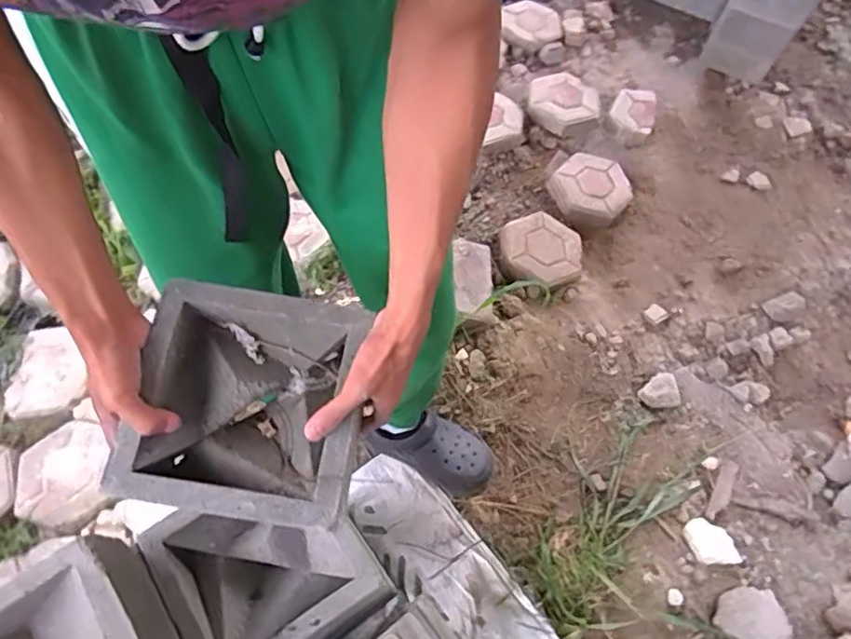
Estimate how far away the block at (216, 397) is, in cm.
54.0
